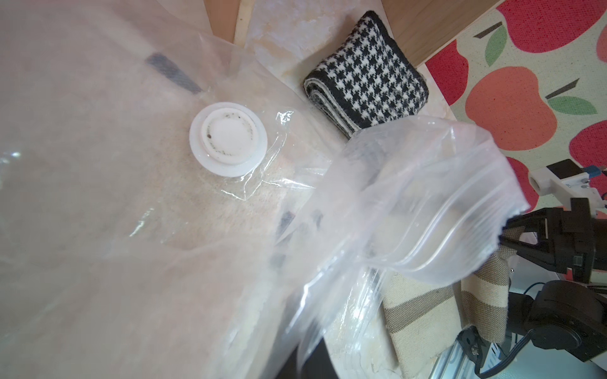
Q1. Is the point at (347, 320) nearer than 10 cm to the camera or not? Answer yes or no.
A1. no

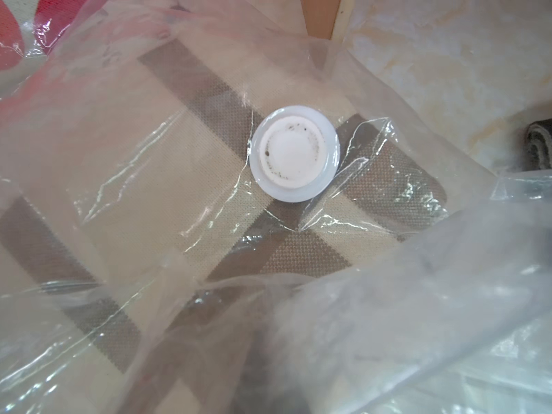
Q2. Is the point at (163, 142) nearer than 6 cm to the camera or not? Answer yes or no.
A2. no

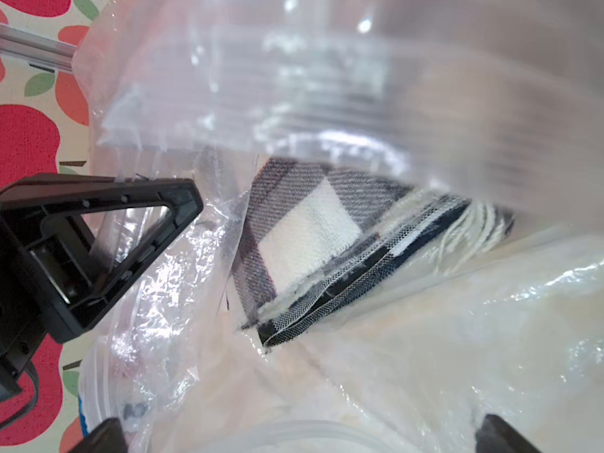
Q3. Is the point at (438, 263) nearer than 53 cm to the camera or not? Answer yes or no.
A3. yes

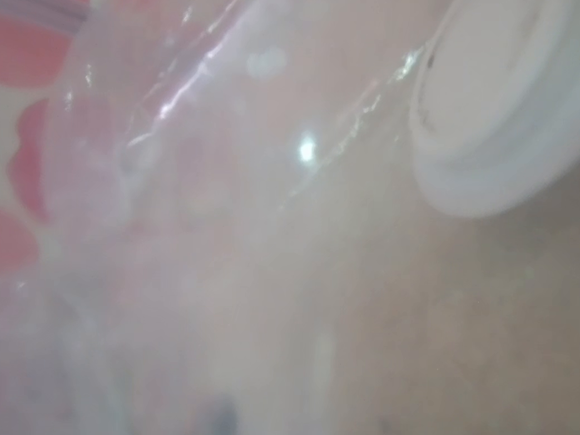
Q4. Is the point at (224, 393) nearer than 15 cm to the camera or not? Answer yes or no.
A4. no

